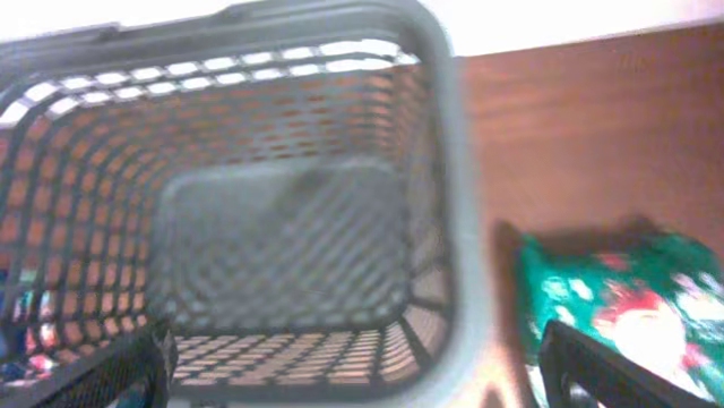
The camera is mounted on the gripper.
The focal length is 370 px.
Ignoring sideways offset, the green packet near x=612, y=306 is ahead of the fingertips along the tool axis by 0.230 m.
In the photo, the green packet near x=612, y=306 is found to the right of the gripper.
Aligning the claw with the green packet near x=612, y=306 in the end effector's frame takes 0.263 m right and 0.184 m down.
